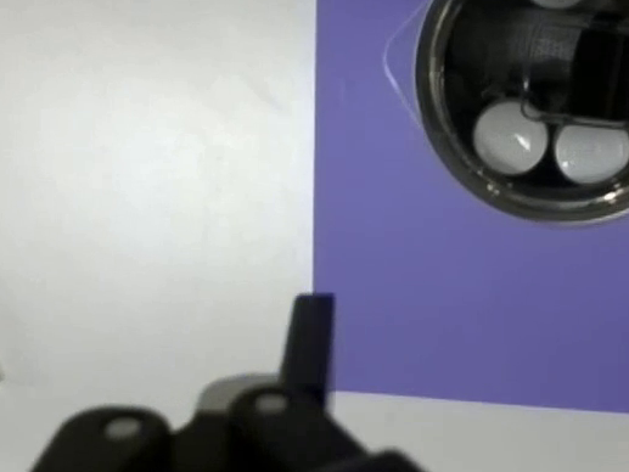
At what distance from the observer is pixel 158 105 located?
0.361m

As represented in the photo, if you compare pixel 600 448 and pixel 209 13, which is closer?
pixel 209 13

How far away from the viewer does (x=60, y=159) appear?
1.229ft

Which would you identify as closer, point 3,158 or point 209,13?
point 209,13

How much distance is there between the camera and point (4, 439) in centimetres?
42.3

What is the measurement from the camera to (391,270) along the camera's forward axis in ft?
1.203

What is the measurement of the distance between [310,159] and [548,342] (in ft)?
0.407

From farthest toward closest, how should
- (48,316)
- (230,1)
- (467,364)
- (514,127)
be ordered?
(48,316) → (467,364) → (230,1) → (514,127)

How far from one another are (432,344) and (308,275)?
0.060m

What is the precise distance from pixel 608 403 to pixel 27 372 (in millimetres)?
256

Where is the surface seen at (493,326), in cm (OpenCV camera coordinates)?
(7.5, 3.8, 36.7)

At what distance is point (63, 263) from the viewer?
15.33 inches

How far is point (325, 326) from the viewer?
0.474 feet

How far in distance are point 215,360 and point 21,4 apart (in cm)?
16.6

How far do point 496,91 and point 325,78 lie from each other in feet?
0.358

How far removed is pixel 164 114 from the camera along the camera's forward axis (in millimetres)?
362

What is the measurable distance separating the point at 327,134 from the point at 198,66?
57mm

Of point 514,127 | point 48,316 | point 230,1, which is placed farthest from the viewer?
point 48,316

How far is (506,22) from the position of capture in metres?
0.243

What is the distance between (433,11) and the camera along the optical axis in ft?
0.791

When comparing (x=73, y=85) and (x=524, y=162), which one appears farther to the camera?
(x=73, y=85)

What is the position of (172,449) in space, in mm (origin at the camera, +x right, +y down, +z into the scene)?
(-18, 27, 113)

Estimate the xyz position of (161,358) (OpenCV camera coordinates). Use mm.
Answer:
(-67, 54, 397)
